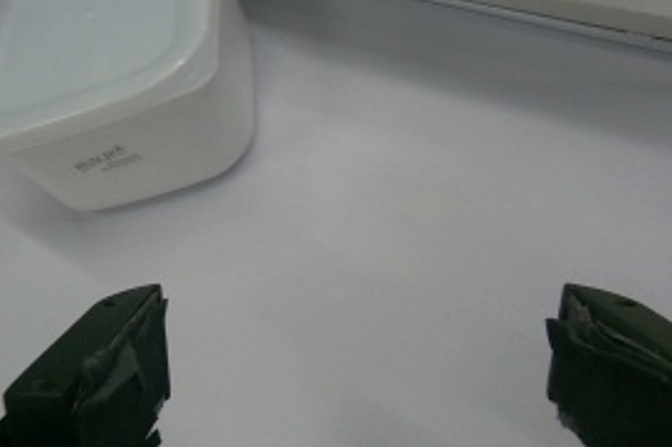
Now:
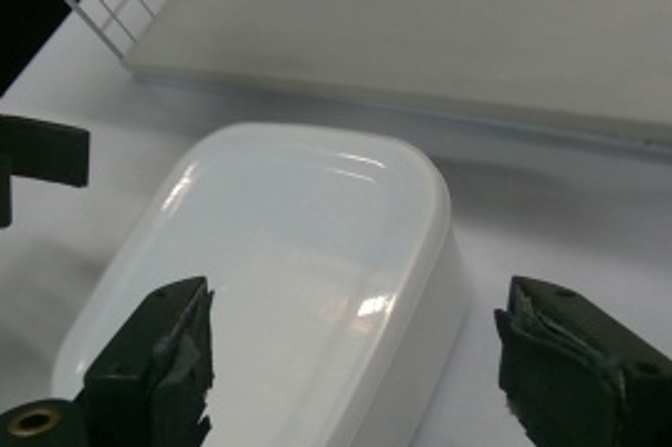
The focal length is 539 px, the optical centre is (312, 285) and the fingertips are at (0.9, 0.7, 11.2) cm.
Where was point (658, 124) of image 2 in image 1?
[667, 18]
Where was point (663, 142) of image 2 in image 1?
[665, 38]
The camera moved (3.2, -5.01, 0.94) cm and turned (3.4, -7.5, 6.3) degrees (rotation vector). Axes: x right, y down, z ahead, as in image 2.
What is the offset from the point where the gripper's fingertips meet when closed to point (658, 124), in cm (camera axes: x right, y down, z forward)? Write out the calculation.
Same point in image 1: (667, 18)
Lens distortion: small
Corrected for the turn = (667, 18) rotated by (-3.4, 7.5, -6.3) degrees = (731, -10)
Shift in y = -10 - 124 = -134 px
Pixels from centre = -10 - 285 = -295 px
Depth = (focal length * move down - pixels from centre * move ahead) / shift = (539 * (-5.01) - (-295) * 0.94) / (-134) = (-2700.39 - (-277.3)) / (-134) = -2423.09 / (-134) = 18.1 cm
Right of the camera = (x - centre x) * depth / focal length = (658 - 312) * 18.1 / 539 = 11.6 cm
Down from the camera = (y - centre y) * depth / focal length = (124 - 285) * 18.1 / 539 = -5.4 cm
From the fingertips = (right, down, depth) - fingertips = (11.6, -5.4, 18.1) - (0.9, 0.7, 11.2) = (10.7, -6.1, 6.9) cm
Would the fingertips close on that exact spot? no
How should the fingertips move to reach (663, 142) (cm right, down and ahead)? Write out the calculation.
Same point in image 1: (665, 38)
Lens distortion: small
Corrected for the turn = (665, 38) rotated by (-3.4, 7.5, -6.3) degrees = (732, 11)
Shift in y = 11 - 142 = -131 px
Pixels from centre = 11 - 285 = -274 px
Depth = (focal length * move down - pixels from centre * move ahead) / shift = (539 * (-5.01) - (-274) * 0.94) / (-131) = (-2700.39 - (-257.56)) / (-131) = -2442.83 / (-131) = 18.6 cm
Right of the camera = (x - centre x) * depth / focal length = (663 - 312) * 18.6 / 539 = 12.1 cm
Down from the camera = (y - centre y) * depth / focal length = (142 - 285) * 18.6 / 539 = -4.9 cm
From the fingertips = (right, down, depth) - fingertips = (12.1, -4.9, 18.6) - (0.9, 0.7, 11.2) = (11.2, -5.6, 7.4) cm
Would the fingertips close on that exact spot? no
